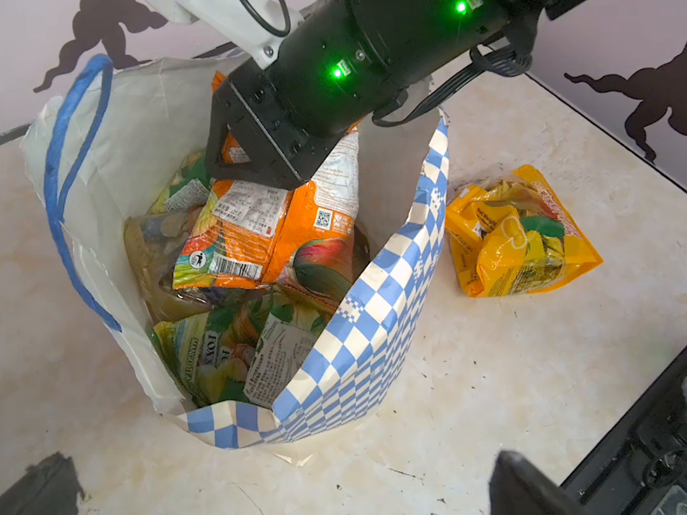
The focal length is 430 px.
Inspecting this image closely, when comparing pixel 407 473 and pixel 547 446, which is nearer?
pixel 407 473

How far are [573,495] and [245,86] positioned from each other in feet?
1.53

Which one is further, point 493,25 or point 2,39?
point 2,39

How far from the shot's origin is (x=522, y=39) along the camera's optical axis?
190 mm

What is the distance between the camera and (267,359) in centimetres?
31.1

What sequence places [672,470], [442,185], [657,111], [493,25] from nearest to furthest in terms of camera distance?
[493,25]
[442,185]
[672,470]
[657,111]

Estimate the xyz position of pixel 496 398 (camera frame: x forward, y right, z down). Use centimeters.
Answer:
(49.2, 15.6, 13.8)

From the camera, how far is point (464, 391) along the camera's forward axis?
0.49 meters

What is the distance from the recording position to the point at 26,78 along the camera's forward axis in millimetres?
539

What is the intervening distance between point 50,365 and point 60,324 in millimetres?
43

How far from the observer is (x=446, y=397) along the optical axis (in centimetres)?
48.1

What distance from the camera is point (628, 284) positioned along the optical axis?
1.941ft

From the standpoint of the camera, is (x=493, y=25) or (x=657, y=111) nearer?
(x=493, y=25)

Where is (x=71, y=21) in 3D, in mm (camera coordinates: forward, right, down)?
(535, -382, -311)

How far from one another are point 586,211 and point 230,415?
594 millimetres

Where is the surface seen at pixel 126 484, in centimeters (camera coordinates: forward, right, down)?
(38.3, -20.5, 20.0)

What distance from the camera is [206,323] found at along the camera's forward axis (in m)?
0.36

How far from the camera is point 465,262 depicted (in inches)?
20.76

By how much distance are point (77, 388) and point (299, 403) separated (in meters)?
0.34

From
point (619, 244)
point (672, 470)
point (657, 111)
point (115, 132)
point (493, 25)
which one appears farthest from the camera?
point (657, 111)

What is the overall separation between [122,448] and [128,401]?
41 millimetres

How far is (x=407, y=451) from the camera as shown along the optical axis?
0.45 meters

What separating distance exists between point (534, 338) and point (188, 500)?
1.329ft
